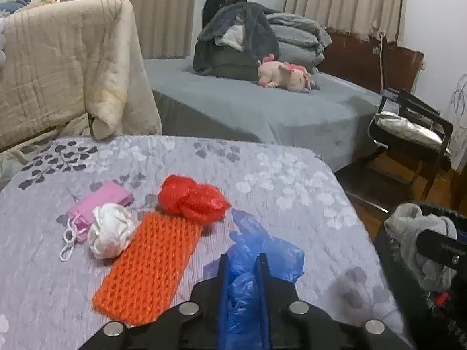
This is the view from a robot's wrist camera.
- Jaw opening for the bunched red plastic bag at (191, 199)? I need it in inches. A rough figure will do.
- 2 inches
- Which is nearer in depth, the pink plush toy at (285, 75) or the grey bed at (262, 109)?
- the grey bed
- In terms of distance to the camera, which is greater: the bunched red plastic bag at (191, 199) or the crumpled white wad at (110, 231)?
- the bunched red plastic bag
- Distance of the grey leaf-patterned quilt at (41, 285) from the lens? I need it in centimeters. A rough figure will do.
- 17 centimeters
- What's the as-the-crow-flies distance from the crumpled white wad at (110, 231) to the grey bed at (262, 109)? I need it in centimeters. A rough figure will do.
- 70 centimeters
